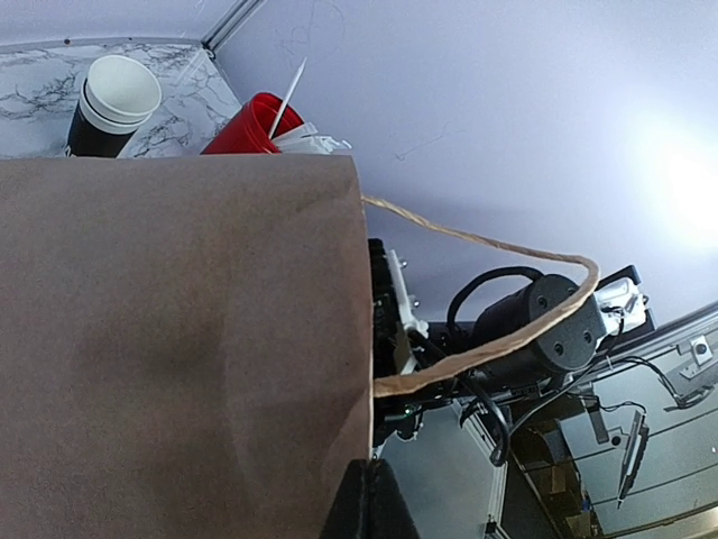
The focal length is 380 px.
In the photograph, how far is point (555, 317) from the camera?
0.183 m

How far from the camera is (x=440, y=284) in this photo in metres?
0.745

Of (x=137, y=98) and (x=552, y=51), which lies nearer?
(x=137, y=98)

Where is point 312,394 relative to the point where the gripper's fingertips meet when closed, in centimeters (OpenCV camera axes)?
(-1.5, -2.3, 0.1)

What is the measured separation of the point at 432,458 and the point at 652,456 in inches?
124.86

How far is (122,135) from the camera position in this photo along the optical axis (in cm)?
31.3

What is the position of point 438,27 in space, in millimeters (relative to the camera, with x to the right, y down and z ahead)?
(123, -427, 545)

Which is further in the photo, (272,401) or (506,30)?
(506,30)

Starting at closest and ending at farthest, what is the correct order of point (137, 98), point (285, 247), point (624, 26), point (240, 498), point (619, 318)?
point (240, 498) < point (285, 247) < point (137, 98) < point (619, 318) < point (624, 26)

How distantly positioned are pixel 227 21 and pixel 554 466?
12.161 feet

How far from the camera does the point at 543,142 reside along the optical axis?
569 mm

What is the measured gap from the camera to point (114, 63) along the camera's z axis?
29.0 centimetres

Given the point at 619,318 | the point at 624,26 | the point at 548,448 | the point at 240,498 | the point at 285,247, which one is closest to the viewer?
the point at 240,498

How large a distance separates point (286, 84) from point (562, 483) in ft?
12.319

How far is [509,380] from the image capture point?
21.0cm

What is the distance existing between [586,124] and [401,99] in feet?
1.073

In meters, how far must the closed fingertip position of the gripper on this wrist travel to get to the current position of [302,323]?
0.045

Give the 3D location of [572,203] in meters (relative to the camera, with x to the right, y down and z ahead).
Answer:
(0.363, -0.129, 0.591)

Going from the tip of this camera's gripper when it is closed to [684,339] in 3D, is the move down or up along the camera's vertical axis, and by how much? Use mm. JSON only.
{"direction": "down", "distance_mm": 74}

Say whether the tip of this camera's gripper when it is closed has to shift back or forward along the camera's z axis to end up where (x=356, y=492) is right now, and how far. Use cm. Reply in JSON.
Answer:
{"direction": "back", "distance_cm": 1.8}

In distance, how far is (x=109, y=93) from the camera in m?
0.287

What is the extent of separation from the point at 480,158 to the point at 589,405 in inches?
23.28

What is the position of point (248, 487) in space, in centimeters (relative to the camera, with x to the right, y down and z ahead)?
(-3.1, 5.6, 8.8)

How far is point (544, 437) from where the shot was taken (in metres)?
2.750

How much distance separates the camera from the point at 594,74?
48.8 centimetres

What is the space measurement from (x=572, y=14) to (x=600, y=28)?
0.172 feet

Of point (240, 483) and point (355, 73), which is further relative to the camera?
point (355, 73)
